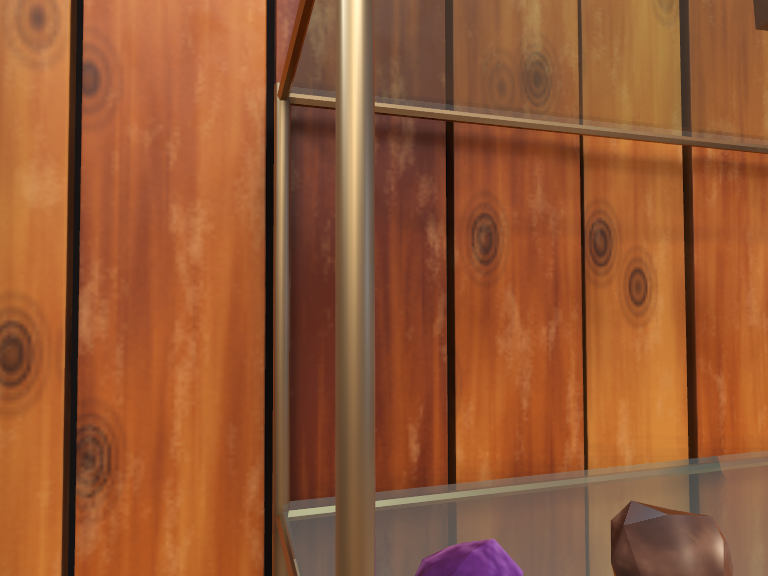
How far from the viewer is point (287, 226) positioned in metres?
0.439

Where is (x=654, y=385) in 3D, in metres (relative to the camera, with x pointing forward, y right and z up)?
(0.577, 0.297, -0.107)

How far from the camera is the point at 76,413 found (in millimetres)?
428

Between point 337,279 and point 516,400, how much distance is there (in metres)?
0.391

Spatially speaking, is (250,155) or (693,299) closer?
(250,155)

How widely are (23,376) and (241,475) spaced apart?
0.186 metres

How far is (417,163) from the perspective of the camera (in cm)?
50.0

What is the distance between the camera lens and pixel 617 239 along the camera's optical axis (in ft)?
1.869

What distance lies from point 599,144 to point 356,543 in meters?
0.520

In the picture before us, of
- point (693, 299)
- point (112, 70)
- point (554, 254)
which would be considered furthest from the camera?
point (693, 299)

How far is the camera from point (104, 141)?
16.77 inches

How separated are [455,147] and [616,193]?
0.195 m

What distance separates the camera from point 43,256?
0.410 meters

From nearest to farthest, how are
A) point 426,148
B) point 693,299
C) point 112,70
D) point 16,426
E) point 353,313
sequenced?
point 353,313 < point 16,426 < point 112,70 < point 426,148 < point 693,299

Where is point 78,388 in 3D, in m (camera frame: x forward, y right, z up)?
(0.415, -0.241, -0.079)

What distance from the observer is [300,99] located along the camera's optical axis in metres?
0.447

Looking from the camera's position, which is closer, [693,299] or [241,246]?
[241,246]

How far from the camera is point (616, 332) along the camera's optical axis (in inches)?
22.27

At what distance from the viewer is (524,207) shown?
53.2cm

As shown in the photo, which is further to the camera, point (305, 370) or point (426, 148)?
point (426, 148)

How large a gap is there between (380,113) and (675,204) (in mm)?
359

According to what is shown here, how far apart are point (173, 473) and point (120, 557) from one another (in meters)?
0.074

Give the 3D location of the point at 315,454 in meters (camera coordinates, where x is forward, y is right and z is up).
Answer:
(0.464, -0.060, -0.147)
